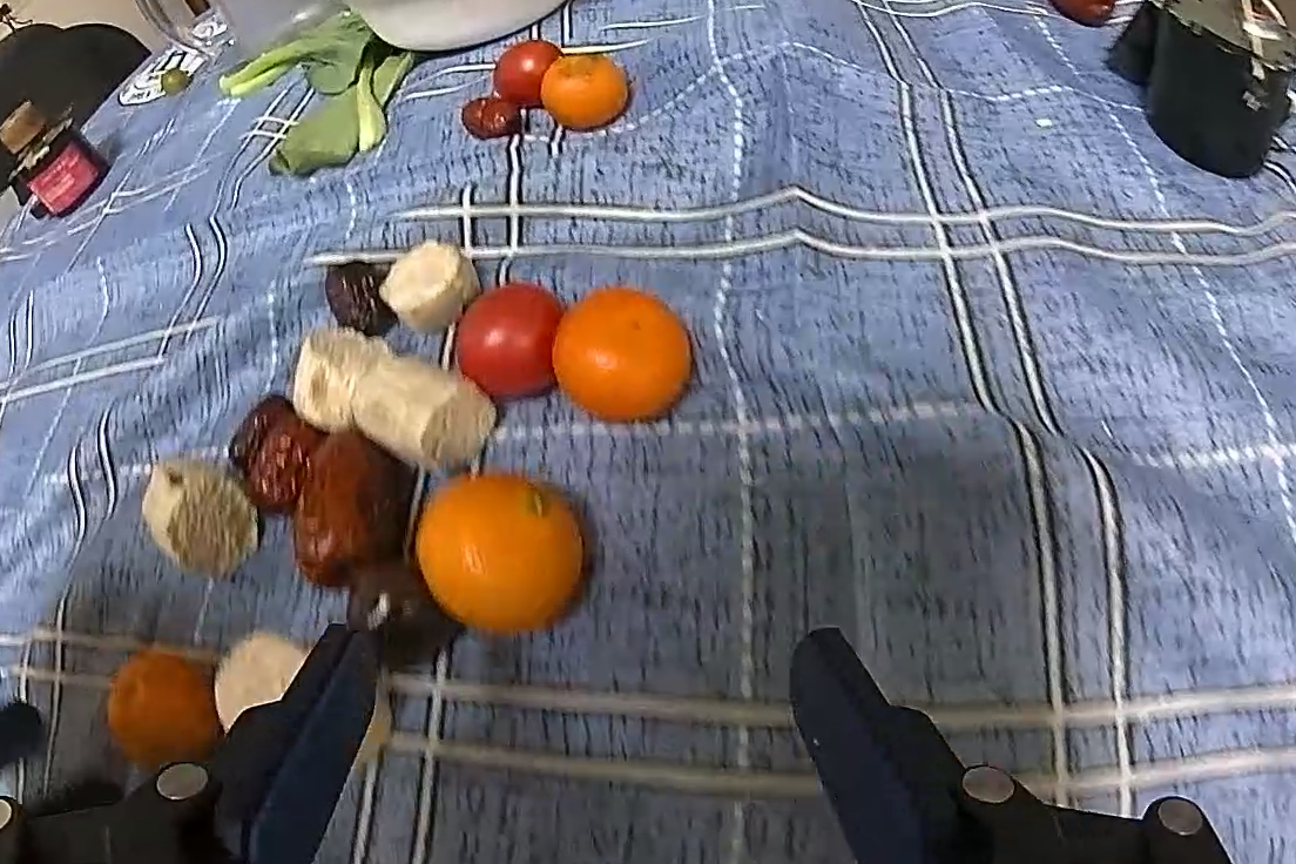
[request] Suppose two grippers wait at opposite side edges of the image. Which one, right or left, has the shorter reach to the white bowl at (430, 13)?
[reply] left
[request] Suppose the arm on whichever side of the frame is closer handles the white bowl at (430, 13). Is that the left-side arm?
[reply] yes
